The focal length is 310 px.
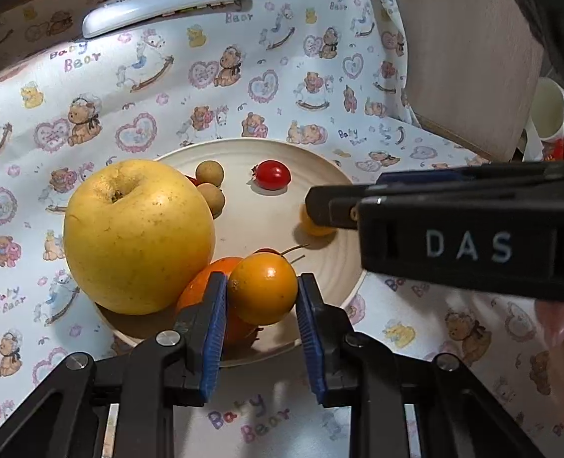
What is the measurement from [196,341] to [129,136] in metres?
0.198

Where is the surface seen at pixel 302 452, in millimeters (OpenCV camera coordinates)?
(13, 113, 124)

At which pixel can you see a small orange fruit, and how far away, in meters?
(262, 289), 0.109 meters

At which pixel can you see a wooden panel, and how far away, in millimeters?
[459, 19], 239 millimeters

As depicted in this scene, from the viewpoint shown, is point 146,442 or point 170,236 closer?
point 146,442

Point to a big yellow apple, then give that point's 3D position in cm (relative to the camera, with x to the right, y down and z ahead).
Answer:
(138, 236), at (-6.2, 0.4, 12.3)

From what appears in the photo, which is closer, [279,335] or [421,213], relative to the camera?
[421,213]

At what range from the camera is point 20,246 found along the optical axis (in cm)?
18.9

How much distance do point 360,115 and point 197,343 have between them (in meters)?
0.352

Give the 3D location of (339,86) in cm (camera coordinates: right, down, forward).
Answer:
(6.8, -16.1, 32.0)

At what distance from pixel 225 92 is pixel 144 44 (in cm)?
9.2

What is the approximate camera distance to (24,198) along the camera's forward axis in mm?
173

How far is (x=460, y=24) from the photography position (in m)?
0.242

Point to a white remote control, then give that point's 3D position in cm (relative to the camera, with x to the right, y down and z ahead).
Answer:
(170, 5), at (-7.8, -16.1, 16.7)

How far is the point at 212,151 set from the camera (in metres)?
0.259

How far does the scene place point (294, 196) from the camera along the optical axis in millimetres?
241

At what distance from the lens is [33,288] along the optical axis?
0.602 feet

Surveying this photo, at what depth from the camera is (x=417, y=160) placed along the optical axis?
30.2cm

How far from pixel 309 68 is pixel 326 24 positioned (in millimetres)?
56

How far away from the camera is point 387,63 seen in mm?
344

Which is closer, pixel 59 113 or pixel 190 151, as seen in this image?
pixel 59 113

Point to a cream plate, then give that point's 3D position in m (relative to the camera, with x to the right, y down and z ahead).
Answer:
(285, 213), at (0.002, -0.011, 0.229)
